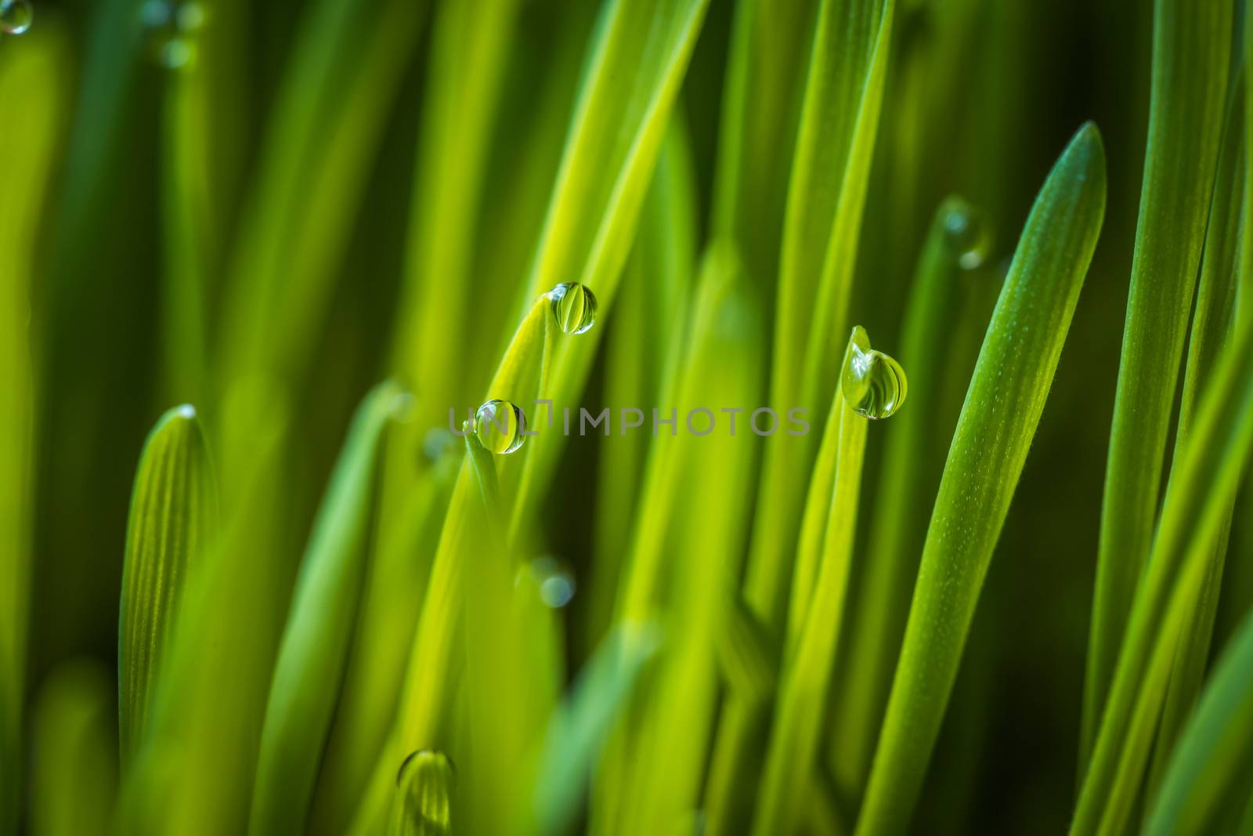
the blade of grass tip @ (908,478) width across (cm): 0.2
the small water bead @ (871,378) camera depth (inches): 1.5
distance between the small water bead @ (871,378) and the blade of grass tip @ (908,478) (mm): 12
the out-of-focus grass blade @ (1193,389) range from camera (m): 0.040
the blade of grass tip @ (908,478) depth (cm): 4.8
